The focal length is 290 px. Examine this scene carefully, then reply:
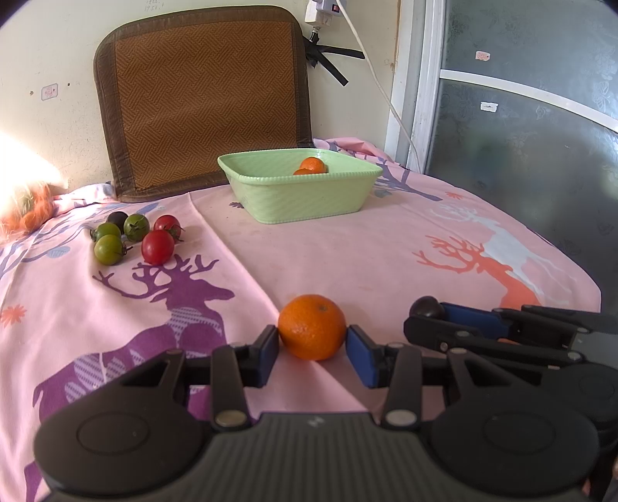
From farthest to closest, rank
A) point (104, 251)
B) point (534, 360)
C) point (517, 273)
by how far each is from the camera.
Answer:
point (517, 273)
point (104, 251)
point (534, 360)

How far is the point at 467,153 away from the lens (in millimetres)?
546

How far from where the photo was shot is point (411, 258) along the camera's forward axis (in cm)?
25.8

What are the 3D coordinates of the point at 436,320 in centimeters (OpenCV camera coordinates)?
(7.1, 3.3, 15.8)

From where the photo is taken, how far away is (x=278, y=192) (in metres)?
0.268

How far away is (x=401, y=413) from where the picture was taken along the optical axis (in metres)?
0.061

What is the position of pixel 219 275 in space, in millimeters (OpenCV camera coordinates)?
(-74, 7, 214)

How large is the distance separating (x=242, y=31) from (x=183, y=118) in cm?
19.1

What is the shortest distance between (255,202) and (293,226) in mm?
47

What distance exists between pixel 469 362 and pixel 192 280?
0.628 ft

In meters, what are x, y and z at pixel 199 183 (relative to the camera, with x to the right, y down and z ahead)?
(-0.184, -0.129, 0.414)

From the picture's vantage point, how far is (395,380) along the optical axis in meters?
0.077

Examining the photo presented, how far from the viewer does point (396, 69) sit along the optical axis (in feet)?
1.912

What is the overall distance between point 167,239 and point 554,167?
2.021 feet

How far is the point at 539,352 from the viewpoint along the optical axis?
0.097 metres

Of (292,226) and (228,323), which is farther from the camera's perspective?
(292,226)

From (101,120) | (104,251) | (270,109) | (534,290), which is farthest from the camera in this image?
(270,109)

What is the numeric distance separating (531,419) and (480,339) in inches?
3.32

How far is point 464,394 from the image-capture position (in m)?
0.065

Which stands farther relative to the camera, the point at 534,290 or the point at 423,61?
the point at 423,61

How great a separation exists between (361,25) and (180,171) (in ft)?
1.699

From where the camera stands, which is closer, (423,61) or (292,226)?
(292,226)

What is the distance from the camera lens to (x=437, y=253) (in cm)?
27.2
